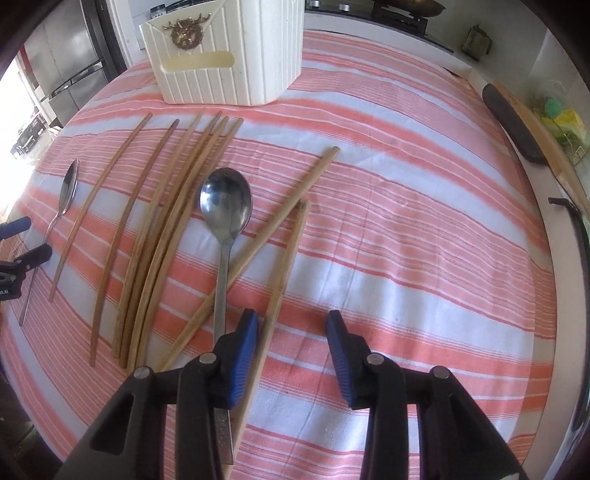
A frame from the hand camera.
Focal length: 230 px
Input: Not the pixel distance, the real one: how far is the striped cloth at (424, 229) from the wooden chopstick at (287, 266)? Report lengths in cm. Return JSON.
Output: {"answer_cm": 10.4}
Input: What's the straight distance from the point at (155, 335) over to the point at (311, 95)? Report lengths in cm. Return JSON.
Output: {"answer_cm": 26.2}
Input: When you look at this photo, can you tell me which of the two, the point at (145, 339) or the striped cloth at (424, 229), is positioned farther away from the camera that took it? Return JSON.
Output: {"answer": "striped cloth at (424, 229)"}
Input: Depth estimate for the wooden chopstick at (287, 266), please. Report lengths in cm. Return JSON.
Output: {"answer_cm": 13.5}
